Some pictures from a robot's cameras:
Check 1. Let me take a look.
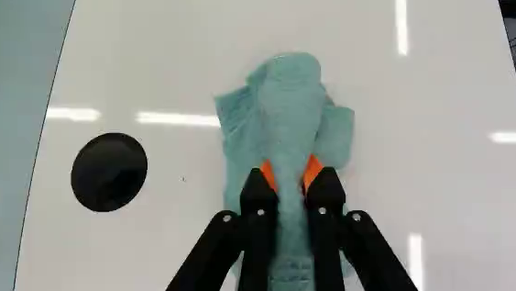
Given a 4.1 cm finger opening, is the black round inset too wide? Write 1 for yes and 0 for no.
1

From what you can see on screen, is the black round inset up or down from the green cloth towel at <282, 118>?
down

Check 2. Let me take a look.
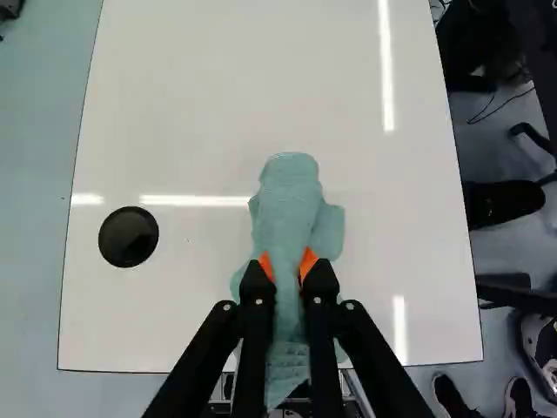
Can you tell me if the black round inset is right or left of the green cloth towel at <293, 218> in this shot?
left

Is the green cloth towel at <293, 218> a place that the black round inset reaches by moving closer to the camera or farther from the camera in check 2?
closer

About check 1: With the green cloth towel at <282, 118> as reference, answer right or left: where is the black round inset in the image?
left

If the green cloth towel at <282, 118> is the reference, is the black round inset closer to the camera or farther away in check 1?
farther

